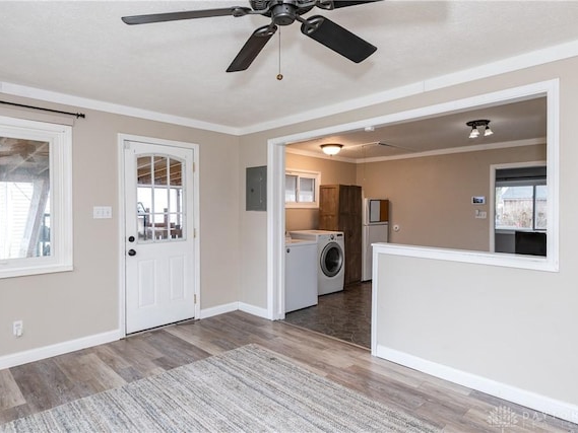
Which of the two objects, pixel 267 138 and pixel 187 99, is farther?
pixel 267 138

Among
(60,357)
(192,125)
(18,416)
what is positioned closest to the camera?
(18,416)

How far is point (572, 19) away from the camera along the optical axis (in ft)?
6.82

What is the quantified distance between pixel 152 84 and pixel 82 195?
131 cm

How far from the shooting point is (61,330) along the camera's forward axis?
10.7 ft

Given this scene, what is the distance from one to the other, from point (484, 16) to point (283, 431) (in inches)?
106

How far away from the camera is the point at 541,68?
2.46 m

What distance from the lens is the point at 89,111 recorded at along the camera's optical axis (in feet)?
11.2

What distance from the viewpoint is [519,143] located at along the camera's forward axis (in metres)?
5.42

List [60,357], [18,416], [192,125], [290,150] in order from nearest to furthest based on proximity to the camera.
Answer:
[18,416] → [60,357] → [192,125] → [290,150]

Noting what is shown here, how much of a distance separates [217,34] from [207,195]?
97.6 inches

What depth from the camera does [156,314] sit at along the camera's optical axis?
396 cm

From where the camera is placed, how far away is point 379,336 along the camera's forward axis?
3.28 m

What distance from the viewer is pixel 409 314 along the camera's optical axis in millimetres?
3107

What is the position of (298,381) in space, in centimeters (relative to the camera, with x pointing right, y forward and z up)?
(7, 278, -130)

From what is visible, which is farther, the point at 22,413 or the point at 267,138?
the point at 267,138

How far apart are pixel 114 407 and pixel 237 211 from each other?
2.80 meters

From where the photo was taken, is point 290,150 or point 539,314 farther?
point 290,150

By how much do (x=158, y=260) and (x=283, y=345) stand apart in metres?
1.70

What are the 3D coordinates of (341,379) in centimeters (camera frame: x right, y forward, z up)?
(42, 284, -130)

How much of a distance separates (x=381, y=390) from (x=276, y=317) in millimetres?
1871

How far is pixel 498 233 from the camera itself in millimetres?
6414

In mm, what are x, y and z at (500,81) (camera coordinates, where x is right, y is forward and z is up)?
(1532, 2631, 982)
